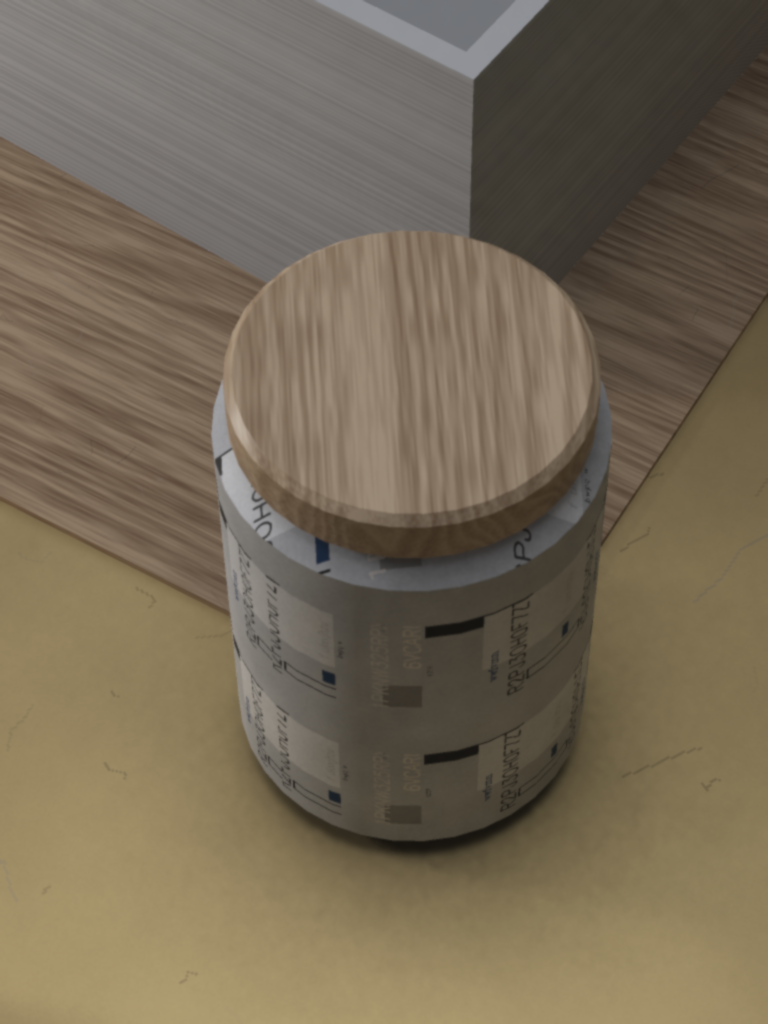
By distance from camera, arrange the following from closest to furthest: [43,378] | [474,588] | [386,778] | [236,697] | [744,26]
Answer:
[474,588] < [386,778] < [236,697] < [43,378] < [744,26]

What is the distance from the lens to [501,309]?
551mm

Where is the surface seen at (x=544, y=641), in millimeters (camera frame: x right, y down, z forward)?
(36, 29, 571)

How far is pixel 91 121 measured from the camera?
0.730 metres

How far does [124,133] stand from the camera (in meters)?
0.723

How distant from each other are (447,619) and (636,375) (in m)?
0.188

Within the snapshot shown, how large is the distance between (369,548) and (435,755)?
7.9 centimetres

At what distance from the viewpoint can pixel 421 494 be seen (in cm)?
52.3

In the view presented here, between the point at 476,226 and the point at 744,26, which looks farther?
the point at 744,26

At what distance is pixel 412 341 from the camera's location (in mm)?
546

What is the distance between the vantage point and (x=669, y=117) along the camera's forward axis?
2.436 feet

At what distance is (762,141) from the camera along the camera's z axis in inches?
30.04

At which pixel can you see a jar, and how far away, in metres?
(411, 529), 0.522 metres

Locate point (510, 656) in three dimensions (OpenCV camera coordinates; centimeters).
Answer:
(2.8, 3.2, 56.5)

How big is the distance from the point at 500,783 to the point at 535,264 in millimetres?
165

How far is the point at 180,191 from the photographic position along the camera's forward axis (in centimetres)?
72.7

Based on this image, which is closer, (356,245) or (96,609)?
(356,245)

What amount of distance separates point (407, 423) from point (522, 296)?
1.66 inches
